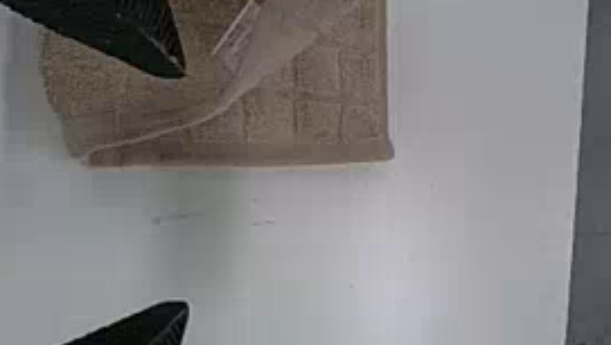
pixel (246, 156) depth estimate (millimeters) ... 262
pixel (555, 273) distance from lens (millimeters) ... 370
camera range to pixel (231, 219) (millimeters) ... 262
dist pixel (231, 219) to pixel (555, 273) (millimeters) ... 269
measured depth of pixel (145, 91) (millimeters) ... 240
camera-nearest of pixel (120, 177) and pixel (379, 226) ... pixel (120, 177)
